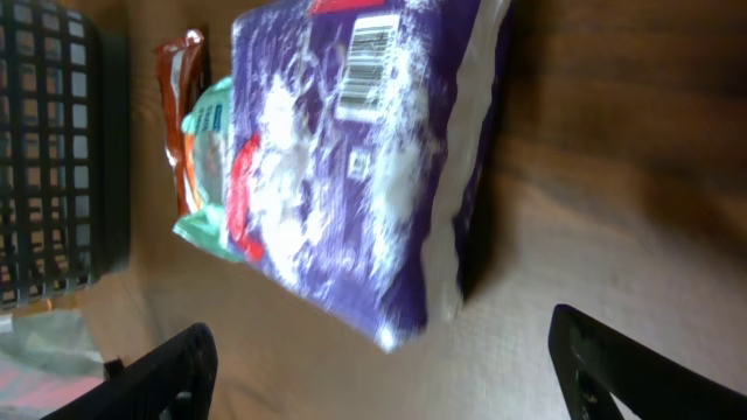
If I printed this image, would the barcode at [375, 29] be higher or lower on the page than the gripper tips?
higher
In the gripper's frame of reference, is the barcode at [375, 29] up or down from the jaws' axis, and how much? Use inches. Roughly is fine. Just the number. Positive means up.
3
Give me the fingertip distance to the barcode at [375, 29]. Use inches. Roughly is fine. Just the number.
4
